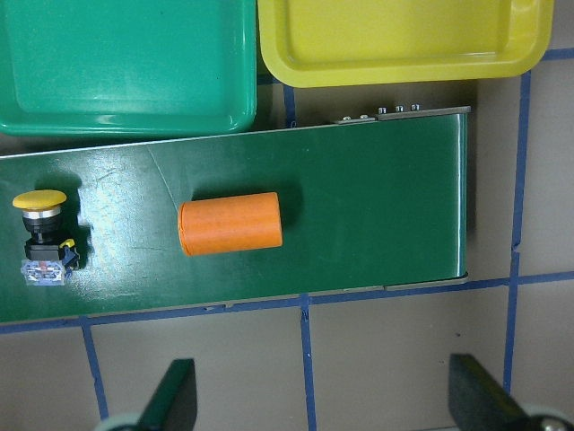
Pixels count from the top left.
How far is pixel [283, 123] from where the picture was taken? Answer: Its depth is about 41.4 cm.
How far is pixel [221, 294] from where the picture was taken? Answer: Its depth is about 38.0 cm.
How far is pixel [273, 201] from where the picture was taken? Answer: Its depth is about 33.4 cm.
